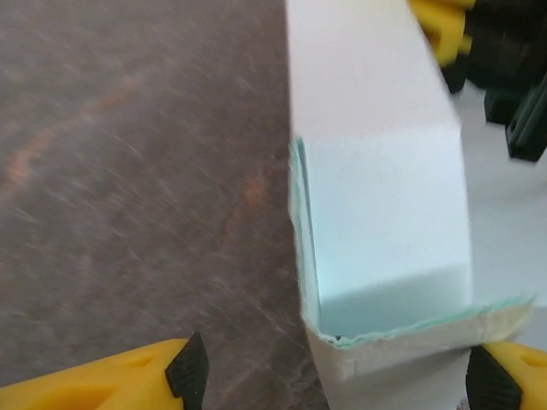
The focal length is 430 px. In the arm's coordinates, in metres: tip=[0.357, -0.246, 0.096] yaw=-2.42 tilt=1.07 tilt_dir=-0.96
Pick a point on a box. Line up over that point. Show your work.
Box: at (380, 223)
Going straight down, the gripper lands at: (336, 359)
Offset right in the picture ≈ 0.005 m
Offset up in the picture ≈ 0.022 m
Picture right, in the arm's axes = (cos(yaw), sin(yaw)) = (cos(-2.42), sin(-2.42)) = (-0.751, -0.661)
Picture up, in the arm's axes = (-sin(yaw), cos(yaw)) = (0.661, -0.751)
Move = offset right × picture right + offset up × picture up = 0.005 × (-0.751, -0.661) + 0.022 × (0.661, -0.751) = (0.011, -0.020) m
Goal = tip + move = (0.357, -0.246) + (0.011, -0.020) = (0.368, -0.266) m
Length of the move = √(0.011² + (-0.020)²) = 0.023 m
Lined up to begin with (within 0.02 m)? 0.023 ≥ 0.02, so no
